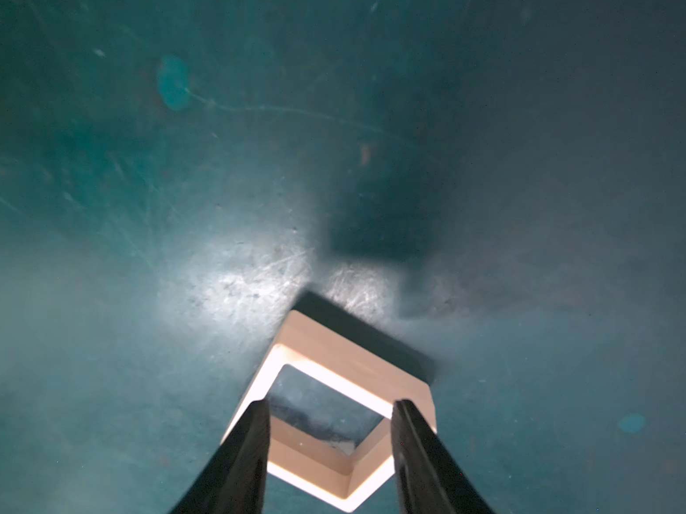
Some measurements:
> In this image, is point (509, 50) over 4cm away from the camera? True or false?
True.
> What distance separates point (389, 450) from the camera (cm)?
12.9
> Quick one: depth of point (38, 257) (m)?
0.126
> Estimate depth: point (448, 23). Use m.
0.084
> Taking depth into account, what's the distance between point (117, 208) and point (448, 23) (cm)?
13.2
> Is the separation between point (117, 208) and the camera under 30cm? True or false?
True.
